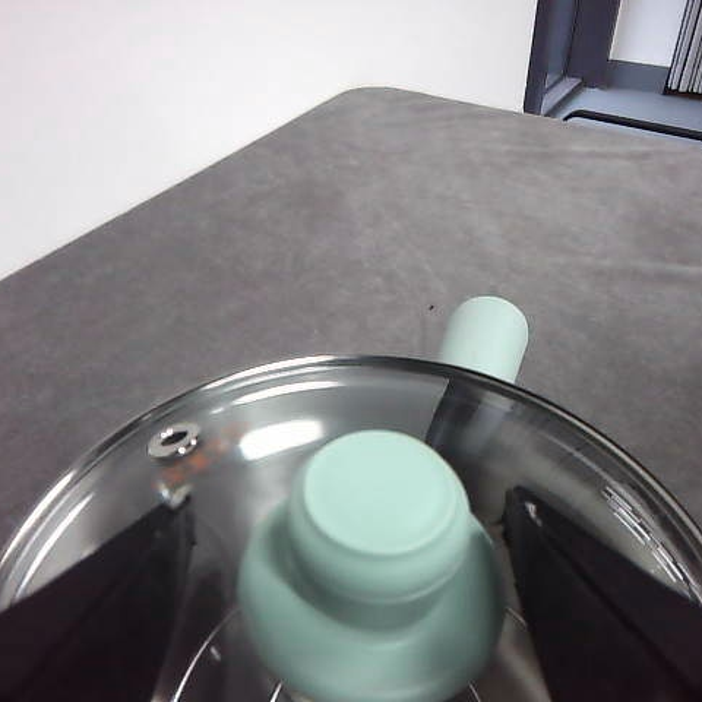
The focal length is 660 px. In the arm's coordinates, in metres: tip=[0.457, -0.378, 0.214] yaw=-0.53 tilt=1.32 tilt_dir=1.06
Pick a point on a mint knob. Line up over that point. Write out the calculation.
Mint knob: pixel (375, 562)
Going straight down, the gripper lands at: (354, 511)
Gap right in the image ≈ 0.003 m
Gap up in the image ≈ -0.019 m
Image right, in the arm's axes = (cos(yaw), sin(yaw)) = (cos(-0.53), sin(-0.53)) = (0.863, -0.506)
Image up, in the arm's axes = (-sin(yaw), cos(yaw)) = (0.506, 0.863)
Move = gap right × image right + gap up × image up = 0.003 × (0.863, -0.506) + (-0.019) × (0.506, 0.863) = (-0.007, -0.018) m
New position = tip + move = (0.457, -0.378) + (-0.007, -0.018) = (0.450, -0.396) m
Length of the move = √((-0.007)² + (-0.018)²) = 0.019 m
Already lined up (within 0.02 m)? 0.019 < 0.02, so yes
